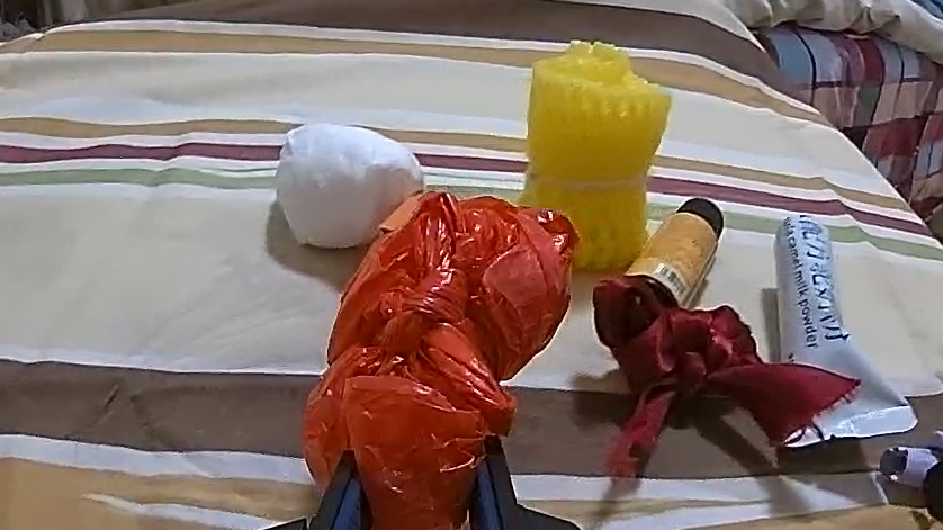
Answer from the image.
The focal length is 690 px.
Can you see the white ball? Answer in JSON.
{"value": true}
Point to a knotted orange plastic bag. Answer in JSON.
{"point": [443, 353]}
